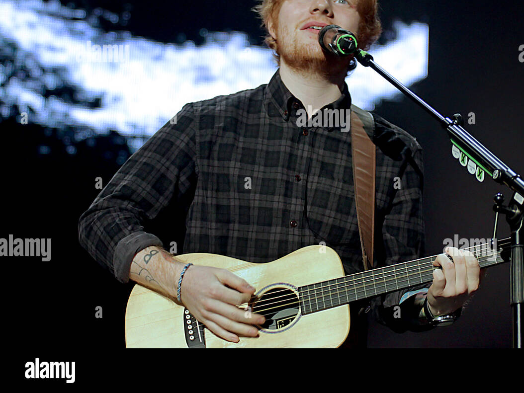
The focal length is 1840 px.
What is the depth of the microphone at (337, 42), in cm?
314.6
